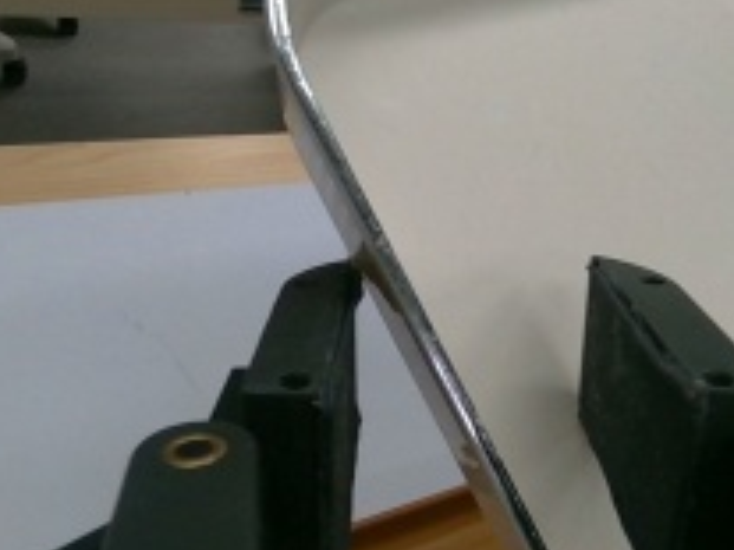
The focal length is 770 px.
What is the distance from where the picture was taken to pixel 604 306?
3.92 inches

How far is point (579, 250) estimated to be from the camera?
15.8cm

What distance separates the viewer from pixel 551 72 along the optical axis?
0.561 ft

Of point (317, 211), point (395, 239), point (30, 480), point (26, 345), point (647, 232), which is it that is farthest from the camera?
point (317, 211)

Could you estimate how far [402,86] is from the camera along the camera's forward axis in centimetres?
16.1

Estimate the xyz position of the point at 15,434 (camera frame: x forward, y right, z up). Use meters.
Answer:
(0.259, -0.117, -0.053)

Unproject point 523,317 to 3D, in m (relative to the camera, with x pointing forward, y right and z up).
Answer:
(0.143, 0.029, -0.008)

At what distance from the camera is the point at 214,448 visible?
7.1 centimetres

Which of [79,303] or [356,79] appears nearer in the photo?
[356,79]

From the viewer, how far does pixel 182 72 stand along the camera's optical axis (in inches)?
77.14

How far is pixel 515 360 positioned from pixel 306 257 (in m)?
0.245

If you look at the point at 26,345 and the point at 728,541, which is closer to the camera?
the point at 728,541

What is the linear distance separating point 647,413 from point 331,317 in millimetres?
37

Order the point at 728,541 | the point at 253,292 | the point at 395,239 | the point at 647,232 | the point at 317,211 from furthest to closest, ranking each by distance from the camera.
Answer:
the point at 317,211, the point at 253,292, the point at 647,232, the point at 395,239, the point at 728,541

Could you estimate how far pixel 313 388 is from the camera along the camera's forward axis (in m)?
0.075

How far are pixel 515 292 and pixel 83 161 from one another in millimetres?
358

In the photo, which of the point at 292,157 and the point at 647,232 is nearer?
the point at 647,232

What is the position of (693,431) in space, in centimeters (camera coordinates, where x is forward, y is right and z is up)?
(7.2, 3.1, -1.5)

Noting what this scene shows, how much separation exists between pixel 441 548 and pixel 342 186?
0.184 meters

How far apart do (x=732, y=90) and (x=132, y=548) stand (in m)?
0.174

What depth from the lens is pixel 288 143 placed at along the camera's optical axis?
19.94 inches

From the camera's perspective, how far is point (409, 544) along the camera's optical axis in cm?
24.8
